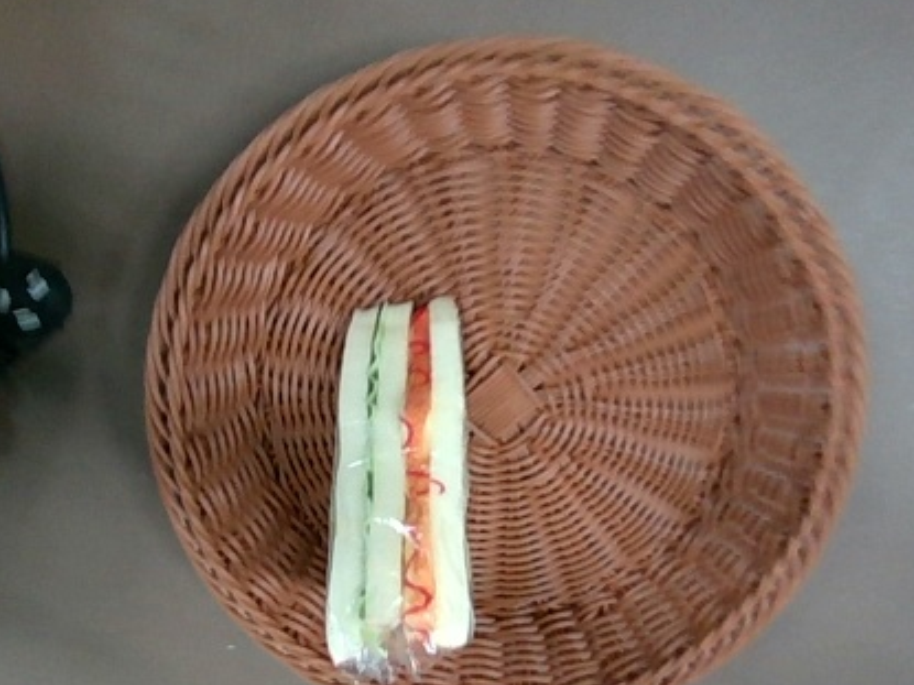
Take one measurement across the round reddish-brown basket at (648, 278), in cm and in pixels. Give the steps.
Real size ~ 28.6 cm
Edge pixels: (148, 385), (862, 385)
Apparent size = 862 - 148 = 714 px
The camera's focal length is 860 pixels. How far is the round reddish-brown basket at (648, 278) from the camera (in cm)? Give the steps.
Depth = focal length * real size / apparent size = 860 * 28.6 / 714 = 34.4 cm
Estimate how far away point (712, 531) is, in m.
0.39
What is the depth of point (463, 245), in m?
0.36
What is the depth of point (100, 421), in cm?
40.4
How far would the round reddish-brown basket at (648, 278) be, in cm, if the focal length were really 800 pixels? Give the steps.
Depth = focal length * real size / apparent size = 800 * 28.6 / 714 = 32.0 cm
